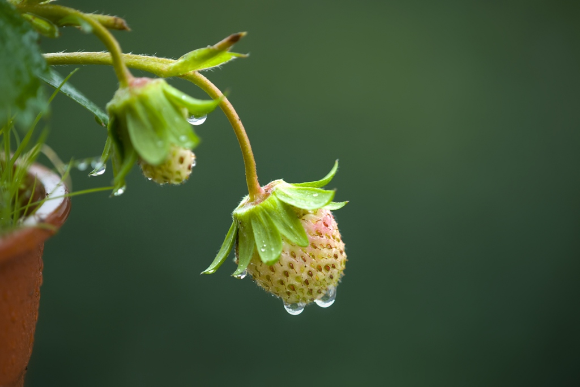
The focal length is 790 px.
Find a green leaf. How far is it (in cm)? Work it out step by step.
Position in the image: (206, 56)
Edges: (167, 72), (245, 34)
Span in pixels = √((245 − 167)² + (72 − 34)²) = 87 px
Physical span ≈ 1.5 cm
Depth = focal length × physical span ÷ span in pixels = 790 × 1.5 ÷ 87 = 13.6 cm
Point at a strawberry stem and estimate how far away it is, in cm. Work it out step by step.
Position in the image: (190, 76)
Edges: (44, 54), (263, 190)
Span in pixels = √((263 − 44)² + (190 − 54)²) = 258 px
Physical span ≈ 4.7 cm
Depth = focal length × physical span ÷ span in pixels = 790 × 4.7 ÷ 258 = 14.4 cm
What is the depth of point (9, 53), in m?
0.127
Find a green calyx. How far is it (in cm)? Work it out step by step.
Position in the image: (273, 221)
Edges: (201, 273), (337, 168)
Span in pixels = √((337 − 201)² + (273 − 168)²) = 172 px
Physical span ≈ 3.4 cm
Depth = focal length × physical span ÷ span in pixels = 790 × 3.4 ÷ 172 = 15.6 cm
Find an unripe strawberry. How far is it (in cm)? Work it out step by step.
Position in the image: (289, 242)
Edges: (269, 183), (310, 303)
Span in pixels = √((310 − 269)² + (303 − 183)²) = 127 px
Physical span ≈ 2.5 cm
Depth = focal length × physical span ÷ span in pixels = 790 × 2.5 ÷ 127 = 15.6 cm
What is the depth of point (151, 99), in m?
0.130
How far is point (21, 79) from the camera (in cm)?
12.5
